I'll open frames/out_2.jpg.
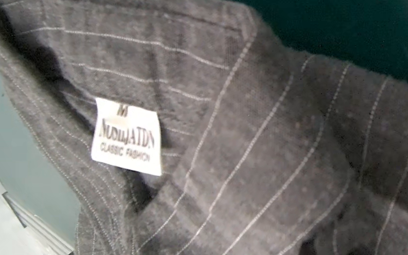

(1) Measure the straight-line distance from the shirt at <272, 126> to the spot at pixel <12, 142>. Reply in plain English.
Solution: Estimated: 49.3 cm.
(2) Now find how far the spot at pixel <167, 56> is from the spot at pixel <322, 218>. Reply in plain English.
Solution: I'd say 6.2 cm.
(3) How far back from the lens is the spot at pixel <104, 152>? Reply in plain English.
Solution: 14.6 cm or so.
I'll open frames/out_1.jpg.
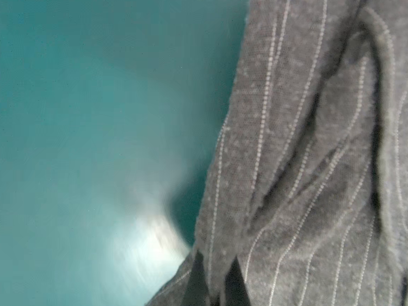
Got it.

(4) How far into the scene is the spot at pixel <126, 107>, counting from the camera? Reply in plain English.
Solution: Its depth is about 15.5 cm.
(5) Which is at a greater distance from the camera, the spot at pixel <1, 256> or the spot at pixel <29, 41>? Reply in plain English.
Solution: The spot at pixel <1, 256>, I'd say.
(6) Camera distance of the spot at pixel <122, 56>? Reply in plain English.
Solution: 14.8 cm.
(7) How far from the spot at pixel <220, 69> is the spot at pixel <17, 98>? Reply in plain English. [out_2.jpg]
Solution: approx 11.8 cm
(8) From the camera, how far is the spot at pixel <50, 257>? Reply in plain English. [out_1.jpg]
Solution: Around 18.5 cm.
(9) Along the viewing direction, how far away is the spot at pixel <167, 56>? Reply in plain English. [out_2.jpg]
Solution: It's 10.7 cm away.
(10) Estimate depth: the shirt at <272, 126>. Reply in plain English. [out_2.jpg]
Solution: Estimated at 8.7 cm.
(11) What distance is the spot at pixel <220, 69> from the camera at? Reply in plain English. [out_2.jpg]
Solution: It's 9.4 cm away.
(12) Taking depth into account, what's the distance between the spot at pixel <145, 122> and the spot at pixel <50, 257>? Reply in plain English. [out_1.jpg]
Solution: The distance is about 11.9 cm.
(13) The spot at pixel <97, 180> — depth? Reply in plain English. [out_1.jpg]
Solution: 16.8 cm, roughly.
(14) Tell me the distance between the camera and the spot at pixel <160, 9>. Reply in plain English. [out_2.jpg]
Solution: Around 10.3 cm.
